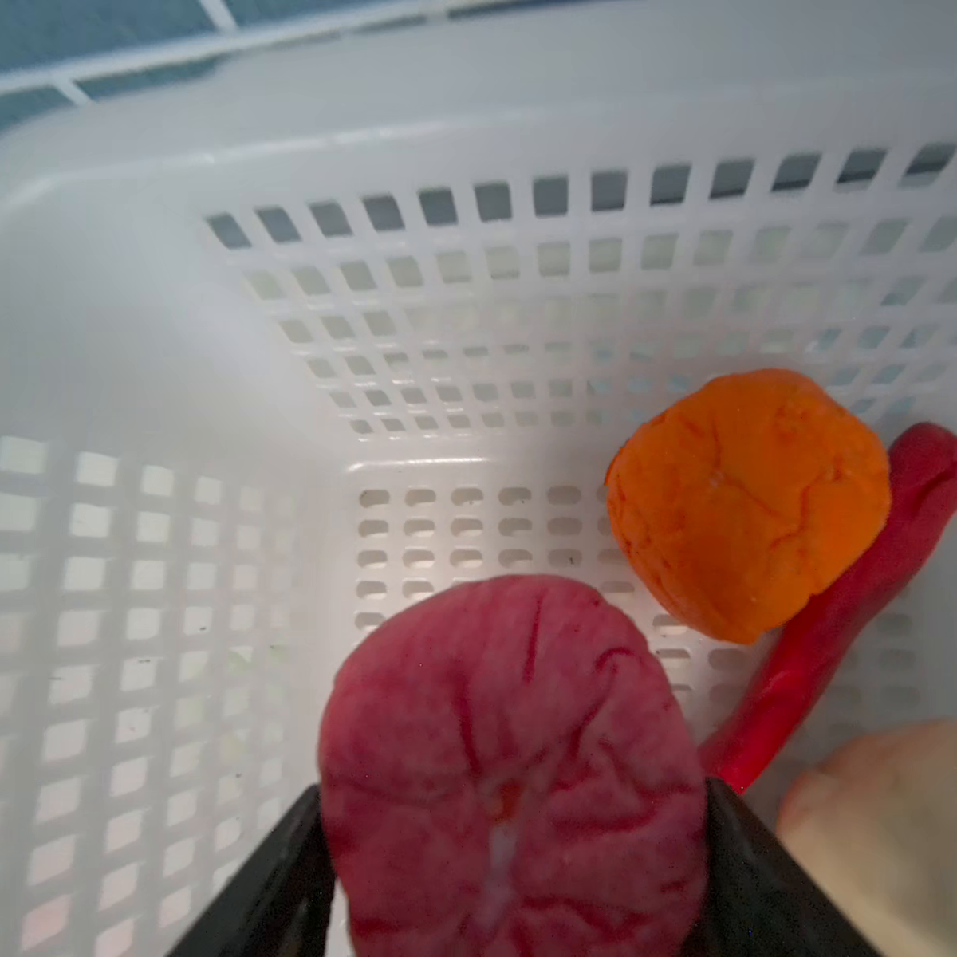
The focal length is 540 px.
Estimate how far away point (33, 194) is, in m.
0.09
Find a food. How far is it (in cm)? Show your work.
Position in the image: (513, 792)
Edge pixels: (320, 766), (699, 766)
Size in pixels = 699 - 320 = 379 px
Actual size ≈ 5.5 cm
Depth = focal length * actual size / size in pixels = 540 * 5.5 / 379 = 7.8 cm
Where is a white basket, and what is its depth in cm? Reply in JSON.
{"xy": [188, 446], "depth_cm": 13.5}
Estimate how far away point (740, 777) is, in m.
0.14
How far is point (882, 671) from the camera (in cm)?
15.7
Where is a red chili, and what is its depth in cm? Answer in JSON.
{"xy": [927, 456], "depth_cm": 14.3}
